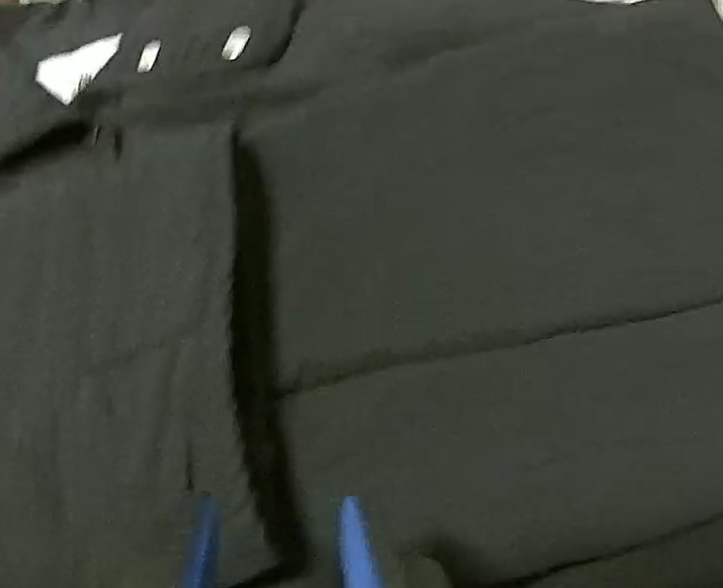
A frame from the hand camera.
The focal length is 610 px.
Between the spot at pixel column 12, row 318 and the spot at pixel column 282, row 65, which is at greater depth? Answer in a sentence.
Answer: For the spot at pixel column 12, row 318 versus the spot at pixel column 282, row 65, the deeper object is the spot at pixel column 282, row 65.
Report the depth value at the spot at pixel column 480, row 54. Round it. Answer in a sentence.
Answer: The photo places the spot at pixel column 480, row 54 at a depth of 23 cm.
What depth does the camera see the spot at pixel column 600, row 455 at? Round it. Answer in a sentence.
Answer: The distance from the camera to the spot at pixel column 600, row 455 comes out to 16 cm.
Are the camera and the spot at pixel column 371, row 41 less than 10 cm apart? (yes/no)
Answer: no
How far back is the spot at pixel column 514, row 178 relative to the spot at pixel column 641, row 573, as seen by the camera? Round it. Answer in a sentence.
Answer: The spot at pixel column 514, row 178 sits deeper in the scene than the spot at pixel column 641, row 573, by 6 cm.
